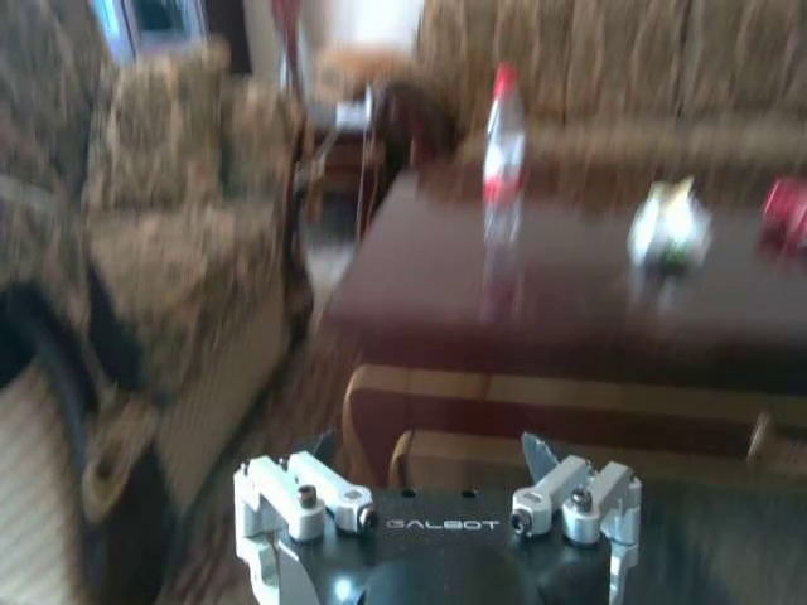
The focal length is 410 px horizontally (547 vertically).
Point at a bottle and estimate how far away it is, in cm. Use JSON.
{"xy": [502, 173], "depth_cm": 67.2}
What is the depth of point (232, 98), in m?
1.282
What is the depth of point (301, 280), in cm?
141.0
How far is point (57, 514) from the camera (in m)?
0.653
